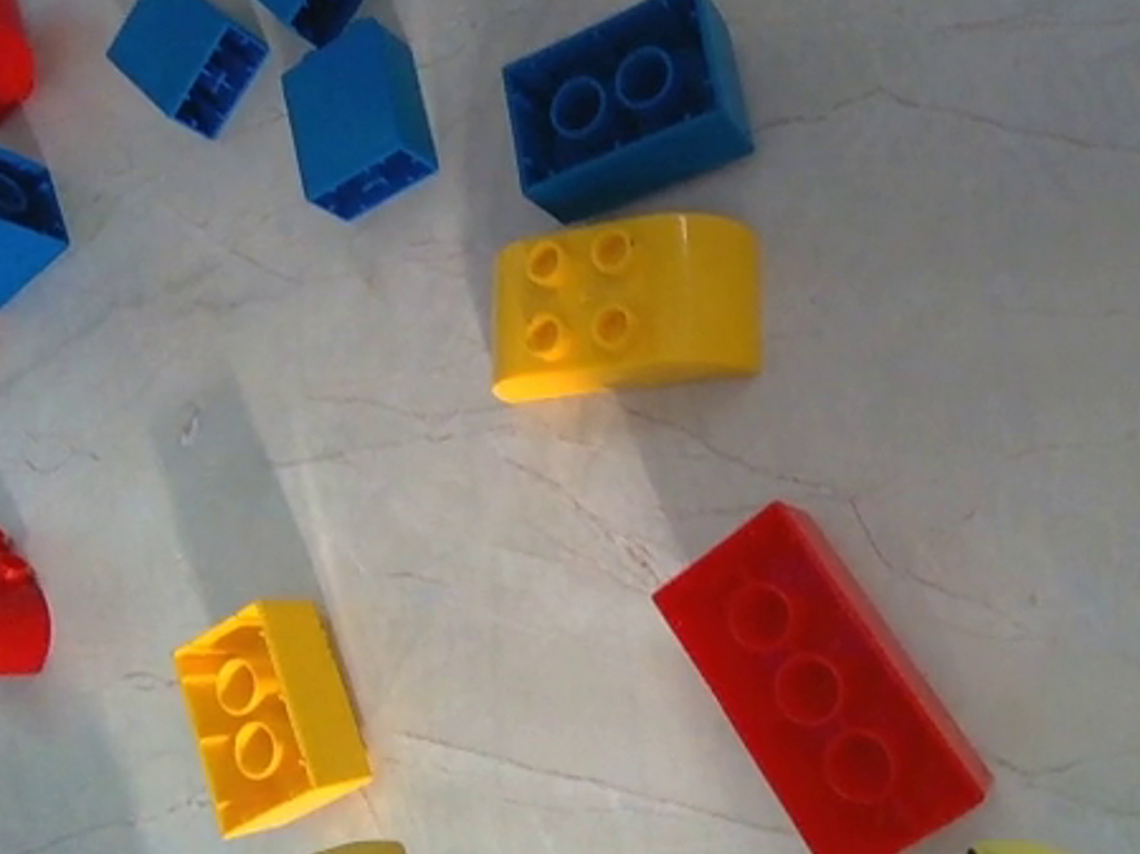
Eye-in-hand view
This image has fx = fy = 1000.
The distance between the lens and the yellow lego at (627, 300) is two hundred six millimetres.
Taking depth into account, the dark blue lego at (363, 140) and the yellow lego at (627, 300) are ninety-one millimetres apart.
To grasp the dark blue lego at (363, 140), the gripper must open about thirty-four millimetres.
